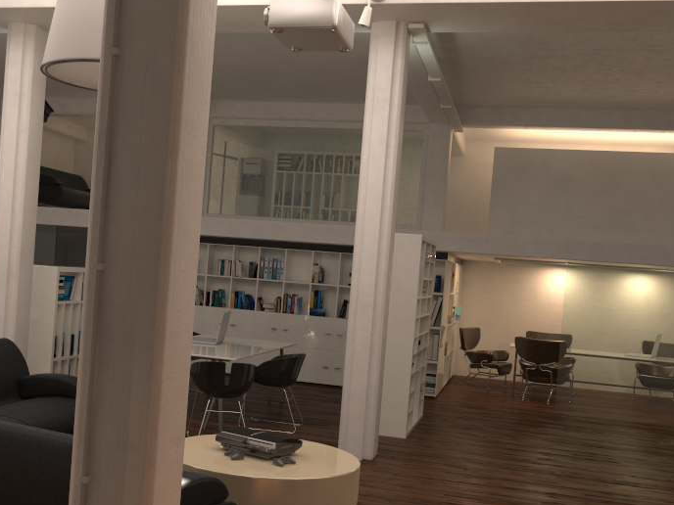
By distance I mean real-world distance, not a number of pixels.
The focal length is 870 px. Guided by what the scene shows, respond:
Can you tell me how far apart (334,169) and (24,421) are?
10.1 meters

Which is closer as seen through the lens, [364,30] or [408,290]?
[364,30]

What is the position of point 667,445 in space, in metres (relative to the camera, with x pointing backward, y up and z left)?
(-12.76, -2.79, -4.74)

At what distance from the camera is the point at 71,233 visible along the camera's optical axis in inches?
869

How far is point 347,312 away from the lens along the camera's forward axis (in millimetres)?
16069

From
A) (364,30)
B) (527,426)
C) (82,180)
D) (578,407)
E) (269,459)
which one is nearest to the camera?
(269,459)

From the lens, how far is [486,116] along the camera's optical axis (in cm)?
1611

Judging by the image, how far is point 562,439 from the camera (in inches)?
491

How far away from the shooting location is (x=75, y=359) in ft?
40.7

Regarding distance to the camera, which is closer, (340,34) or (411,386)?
(340,34)

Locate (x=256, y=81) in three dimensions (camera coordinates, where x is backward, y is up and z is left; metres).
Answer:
(-15.20, 2.97, 1.41)

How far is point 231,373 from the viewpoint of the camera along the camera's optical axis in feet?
32.3

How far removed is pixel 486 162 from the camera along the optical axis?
65.6 ft

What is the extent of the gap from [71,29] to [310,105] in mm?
10069

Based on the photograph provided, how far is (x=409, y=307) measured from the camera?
11.5 meters

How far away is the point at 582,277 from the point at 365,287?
6521mm

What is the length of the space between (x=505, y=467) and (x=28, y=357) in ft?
21.4

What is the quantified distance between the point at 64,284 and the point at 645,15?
820cm

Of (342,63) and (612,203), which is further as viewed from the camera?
(612,203)

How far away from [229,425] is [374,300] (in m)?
2.87

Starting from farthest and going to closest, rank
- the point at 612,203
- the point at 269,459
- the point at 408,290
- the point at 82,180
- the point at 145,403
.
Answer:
the point at 82,180 → the point at 612,203 → the point at 408,290 → the point at 269,459 → the point at 145,403

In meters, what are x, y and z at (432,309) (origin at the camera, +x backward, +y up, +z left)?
(-15.71, -1.03, -1.70)

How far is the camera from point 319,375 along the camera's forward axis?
16069mm
